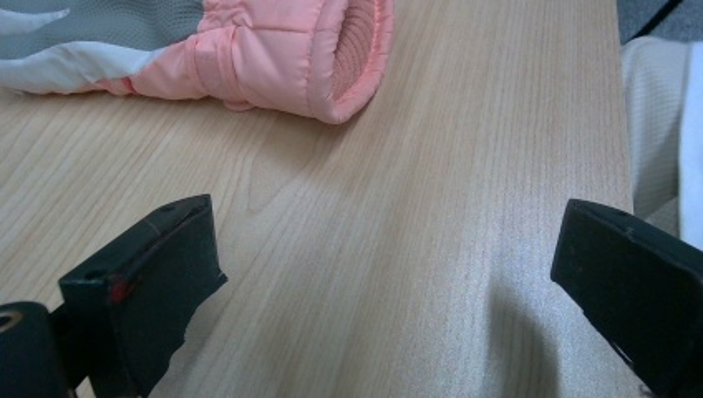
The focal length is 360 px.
Work out how far the surface at [450, 35] is from the camera's viewpoint. Answer in a sentence. Answer: I'd say 17.9 centimetres.
Work out how far the surface at [254, 223] is from the camera's viewpoint. Answer in a sentence. Answer: I'd say 13.1 centimetres.
Work out how far the surface at [324, 63] is from the camera's viewpoint. Answer in a sentence. Answer: I'd say 12.3 centimetres.
Work out how far the palm-up glove at pixel [274, 57] is from the camera's viewpoint. Answer in a sentence. Answer: I'd say 12.7 centimetres.
Work out how far the surface at [345, 247] is from the camera's viewpoint. Answer in a sentence. Answer: I'd say 12.3 centimetres.
Work out how far the surface at [145, 43] is from the camera's viewpoint. Answer in a sentence. Answer: I'd say 15.0 centimetres.
